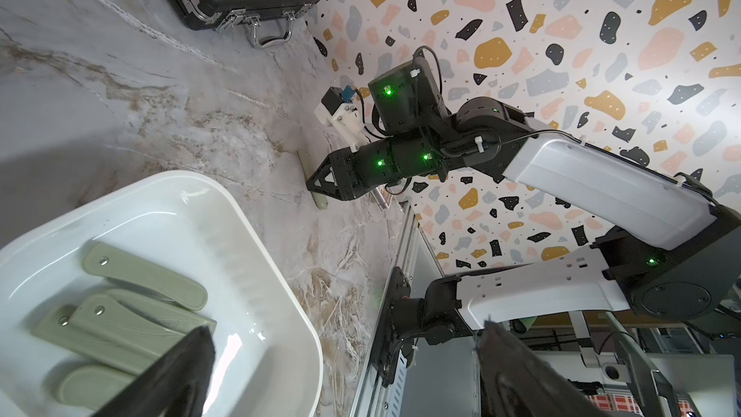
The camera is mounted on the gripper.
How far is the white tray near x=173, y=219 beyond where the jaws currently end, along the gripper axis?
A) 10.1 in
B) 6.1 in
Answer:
B
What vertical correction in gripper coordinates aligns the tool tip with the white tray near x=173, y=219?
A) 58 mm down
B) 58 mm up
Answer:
A
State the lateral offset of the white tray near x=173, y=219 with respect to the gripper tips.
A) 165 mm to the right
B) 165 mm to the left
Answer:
B
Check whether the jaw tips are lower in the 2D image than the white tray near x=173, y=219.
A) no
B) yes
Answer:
B
